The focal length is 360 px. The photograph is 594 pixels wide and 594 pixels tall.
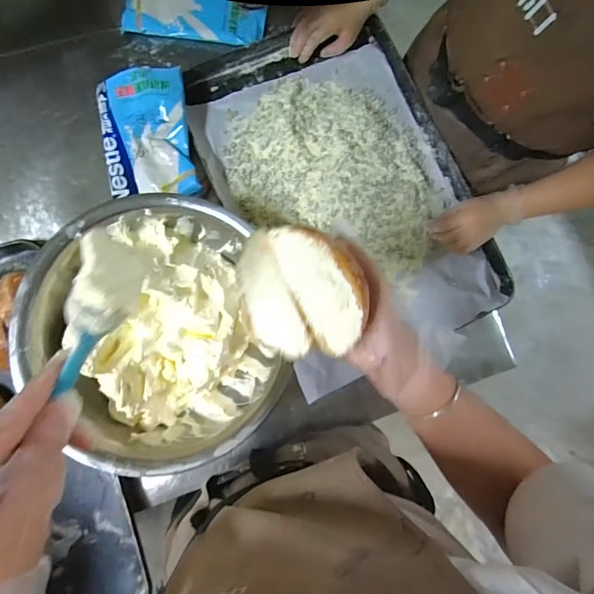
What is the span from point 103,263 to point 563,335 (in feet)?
6.293

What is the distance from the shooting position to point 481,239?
2.031 ft

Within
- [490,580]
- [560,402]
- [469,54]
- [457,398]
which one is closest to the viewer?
[490,580]

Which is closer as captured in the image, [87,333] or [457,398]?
[87,333]

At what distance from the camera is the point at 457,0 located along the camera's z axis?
0.508m

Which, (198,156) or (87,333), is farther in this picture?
(198,156)

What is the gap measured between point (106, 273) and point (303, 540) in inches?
9.29

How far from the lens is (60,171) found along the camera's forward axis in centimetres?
62.1

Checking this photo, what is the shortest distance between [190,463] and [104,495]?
0.653 ft

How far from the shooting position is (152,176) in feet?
1.956

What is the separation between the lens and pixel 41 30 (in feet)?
2.499

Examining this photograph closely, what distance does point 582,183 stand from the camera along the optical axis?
526 mm

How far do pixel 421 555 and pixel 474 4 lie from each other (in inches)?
24.30

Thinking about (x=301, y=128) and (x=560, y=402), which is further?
(x=560, y=402)

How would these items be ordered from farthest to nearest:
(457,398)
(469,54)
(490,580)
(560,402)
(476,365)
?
(560,402) → (476,365) → (469,54) → (457,398) → (490,580)

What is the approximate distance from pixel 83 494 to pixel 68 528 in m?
0.062

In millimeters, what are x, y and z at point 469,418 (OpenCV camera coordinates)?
(162, 115, 341)

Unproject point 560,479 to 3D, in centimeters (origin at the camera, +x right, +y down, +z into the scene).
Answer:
(20.0, 13.8, 27.5)

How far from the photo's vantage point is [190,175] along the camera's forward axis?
23.36 inches

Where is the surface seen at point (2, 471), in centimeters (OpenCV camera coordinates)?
(-16.8, 10.0, 20.7)

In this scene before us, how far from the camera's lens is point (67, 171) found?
62.1 centimetres

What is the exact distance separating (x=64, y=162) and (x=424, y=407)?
680 mm

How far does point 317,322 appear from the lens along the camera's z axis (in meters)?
0.327
